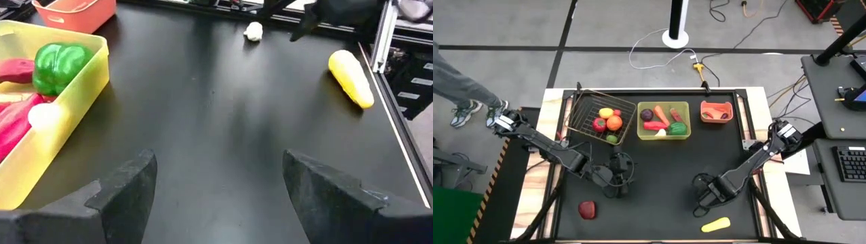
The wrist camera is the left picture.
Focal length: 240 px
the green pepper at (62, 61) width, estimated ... 7.8 centimeters
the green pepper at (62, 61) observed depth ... 30.9 centimeters
